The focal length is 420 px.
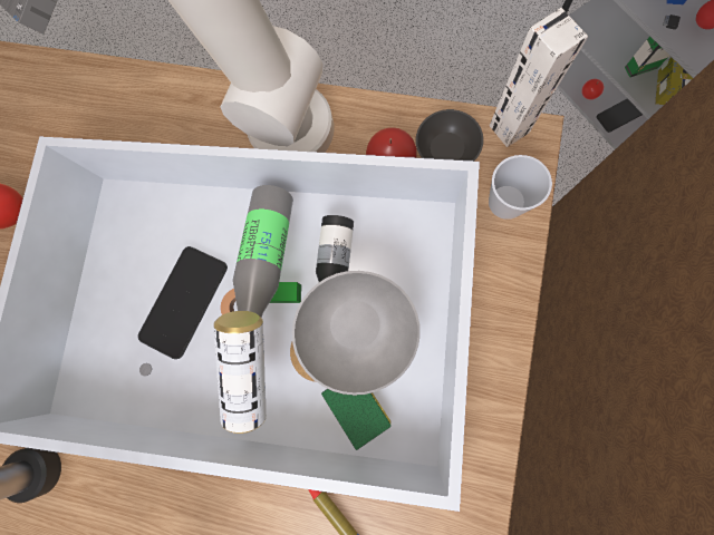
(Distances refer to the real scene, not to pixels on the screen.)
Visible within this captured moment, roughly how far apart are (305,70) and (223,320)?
13.17 inches

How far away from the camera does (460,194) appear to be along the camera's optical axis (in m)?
0.579

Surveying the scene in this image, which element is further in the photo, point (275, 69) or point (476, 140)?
point (476, 140)

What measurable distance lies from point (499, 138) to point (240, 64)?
0.394m

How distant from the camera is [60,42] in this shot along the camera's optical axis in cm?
177.7

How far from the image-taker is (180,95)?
2.348 ft

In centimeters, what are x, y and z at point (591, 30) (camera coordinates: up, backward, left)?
(75.2, -132.9, -74.5)

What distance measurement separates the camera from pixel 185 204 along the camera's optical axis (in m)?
0.673

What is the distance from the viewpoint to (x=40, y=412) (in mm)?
611

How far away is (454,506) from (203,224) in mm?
521

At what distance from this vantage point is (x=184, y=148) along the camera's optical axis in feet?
1.836

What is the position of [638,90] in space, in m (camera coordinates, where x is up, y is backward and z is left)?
(0.539, -1.277, -0.859)

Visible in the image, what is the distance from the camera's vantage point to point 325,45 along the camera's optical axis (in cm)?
165.6

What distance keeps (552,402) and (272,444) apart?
52.5 centimetres

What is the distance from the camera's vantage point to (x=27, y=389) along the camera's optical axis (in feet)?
1.921

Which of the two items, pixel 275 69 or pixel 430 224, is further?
pixel 430 224

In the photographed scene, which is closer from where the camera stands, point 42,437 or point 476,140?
point 42,437

